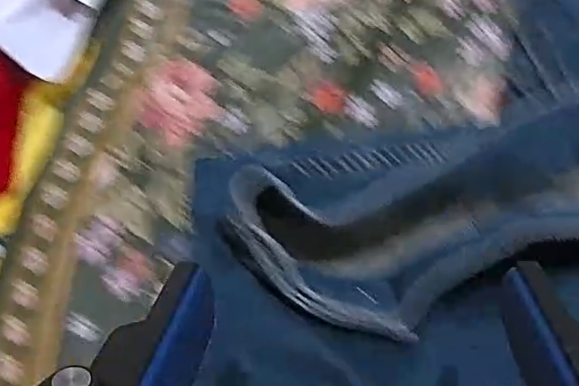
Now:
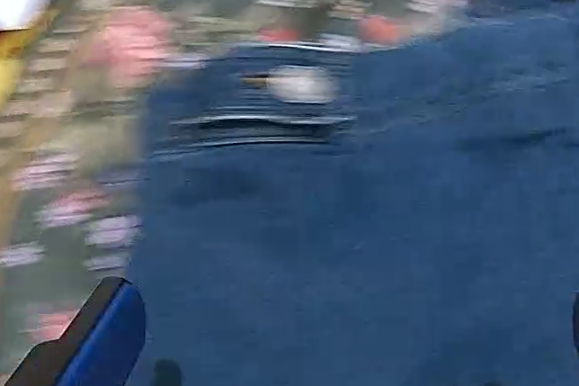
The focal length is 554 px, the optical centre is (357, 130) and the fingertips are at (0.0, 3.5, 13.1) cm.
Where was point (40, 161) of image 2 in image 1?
[91, 229]
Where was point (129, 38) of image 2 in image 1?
[171, 93]
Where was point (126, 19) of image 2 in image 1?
[167, 72]
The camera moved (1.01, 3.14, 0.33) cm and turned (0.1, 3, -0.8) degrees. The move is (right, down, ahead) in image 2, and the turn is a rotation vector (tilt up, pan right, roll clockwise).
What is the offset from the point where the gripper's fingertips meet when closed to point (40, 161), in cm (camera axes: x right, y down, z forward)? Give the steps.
Match in image 1: (91, 229)
Lens distortion: too large to triangulate
Depth by eye ≈ 23.1 cm
Right of the camera ≈ -15.1 cm
Down from the camera ≈ 1.4 cm
From the fingertips = (right, down, depth) - fingertips = (-15.1, 1.4, 23.1) - (0.0, 3.5, 13.1) = (-15.1, -2.1, 10.0) cm
Between the fingers? no
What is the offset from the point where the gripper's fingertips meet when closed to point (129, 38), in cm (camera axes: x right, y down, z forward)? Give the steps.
Match in image 1: (171, 93)
Lens distortion: too large to triangulate
Depth by eye ≈ 29.4 cm
Right of the camera ≈ -13.1 cm
Down from the camera ≈ -5.3 cm
From the fingertips = (right, down, depth) - fingertips = (-13.1, -5.3, 29.4) - (0.0, 3.5, 13.1) = (-13.1, -8.8, 16.3) cm
Between the fingers? no
